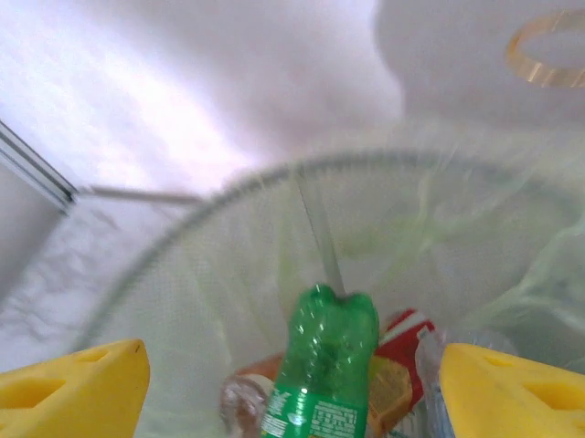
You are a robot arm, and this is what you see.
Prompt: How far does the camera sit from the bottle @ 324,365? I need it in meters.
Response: 0.218

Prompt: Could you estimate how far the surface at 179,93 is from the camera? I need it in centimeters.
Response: 40.7

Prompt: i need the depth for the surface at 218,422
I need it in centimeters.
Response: 25.8

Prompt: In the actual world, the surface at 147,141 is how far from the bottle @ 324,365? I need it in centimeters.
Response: 41.4

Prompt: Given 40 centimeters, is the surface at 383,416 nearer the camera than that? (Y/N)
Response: Y

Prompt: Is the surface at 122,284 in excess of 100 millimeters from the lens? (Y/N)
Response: Y

